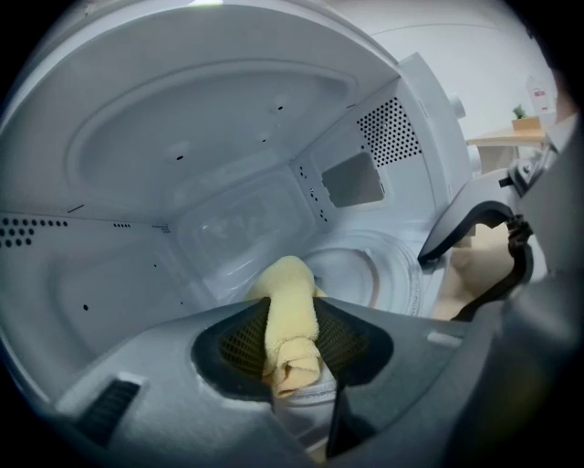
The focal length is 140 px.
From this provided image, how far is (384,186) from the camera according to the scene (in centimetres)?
15.2

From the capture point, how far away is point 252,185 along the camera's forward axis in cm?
26.5

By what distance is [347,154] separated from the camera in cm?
17.3

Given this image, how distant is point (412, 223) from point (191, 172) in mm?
288

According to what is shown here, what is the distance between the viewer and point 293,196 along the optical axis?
306 mm

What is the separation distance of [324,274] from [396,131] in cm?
19.0

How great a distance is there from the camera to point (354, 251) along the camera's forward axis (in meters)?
0.181

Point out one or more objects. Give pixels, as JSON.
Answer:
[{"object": "rolled yellow cloth", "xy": [290, 315]}]

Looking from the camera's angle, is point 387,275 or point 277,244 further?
point 277,244

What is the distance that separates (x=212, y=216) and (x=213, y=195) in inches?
1.52

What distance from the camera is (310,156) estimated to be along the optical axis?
0.230 m

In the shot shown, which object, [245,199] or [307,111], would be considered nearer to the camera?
[307,111]

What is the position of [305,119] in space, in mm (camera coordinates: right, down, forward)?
(16, -141, 143)

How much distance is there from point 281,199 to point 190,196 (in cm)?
17.7

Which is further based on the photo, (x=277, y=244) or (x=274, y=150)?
(x=277, y=244)

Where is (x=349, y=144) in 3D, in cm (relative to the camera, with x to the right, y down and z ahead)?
(7.8, -11.9, 16.0)

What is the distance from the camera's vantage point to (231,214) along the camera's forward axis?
0.825 feet

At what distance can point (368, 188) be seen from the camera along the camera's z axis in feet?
0.572
